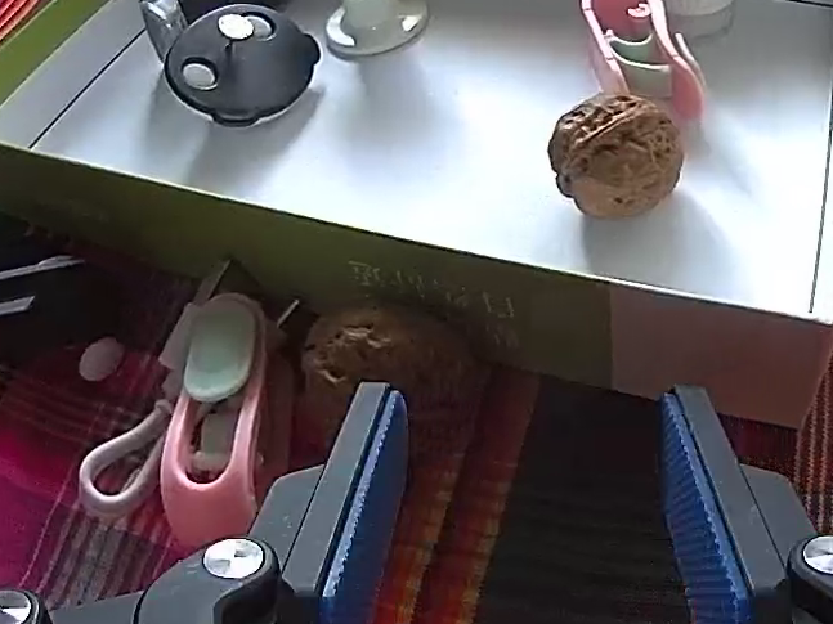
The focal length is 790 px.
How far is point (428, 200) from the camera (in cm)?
19.0
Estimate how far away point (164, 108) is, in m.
0.230
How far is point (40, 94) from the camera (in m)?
0.224
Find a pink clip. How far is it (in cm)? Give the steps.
Position in the image: (618, 8)
Edges: (594, 73), (679, 37)
Size in pixels = √((679 - 594)² + (73 - 37)²) = 92 px
Physical size ≈ 2.3 cm
Depth = focal length × physical size / size in pixels = 790 × 2.3 / 92 = 19.7 cm
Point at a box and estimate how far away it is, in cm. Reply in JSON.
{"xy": [403, 183], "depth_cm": 19.5}
